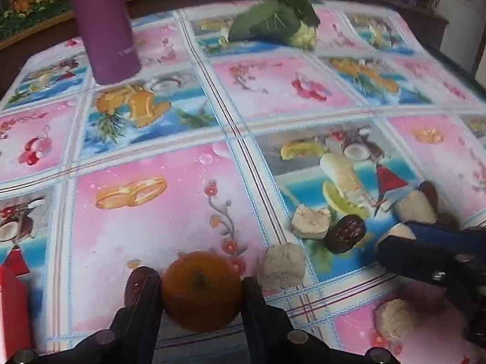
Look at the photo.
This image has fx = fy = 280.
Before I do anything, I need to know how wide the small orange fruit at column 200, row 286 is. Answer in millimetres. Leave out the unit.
33
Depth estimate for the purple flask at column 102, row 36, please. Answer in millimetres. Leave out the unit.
259
